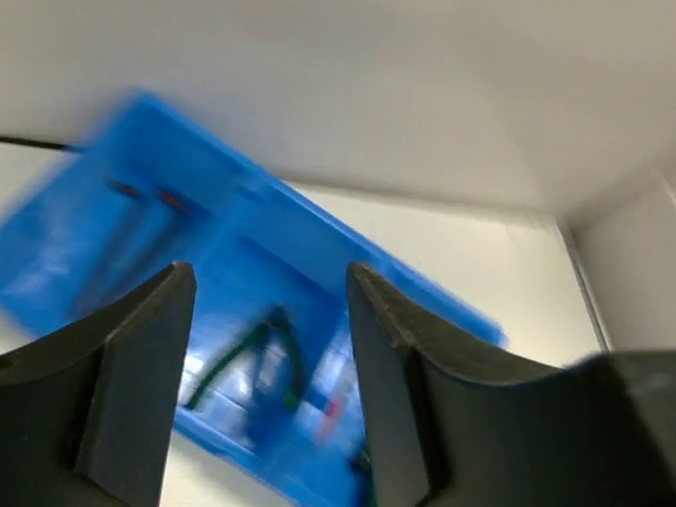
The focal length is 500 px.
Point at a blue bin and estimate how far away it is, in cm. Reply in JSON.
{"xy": [262, 247], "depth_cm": 58.2}
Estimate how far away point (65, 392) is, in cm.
6.4
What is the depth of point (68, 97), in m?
0.491
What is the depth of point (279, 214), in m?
0.513
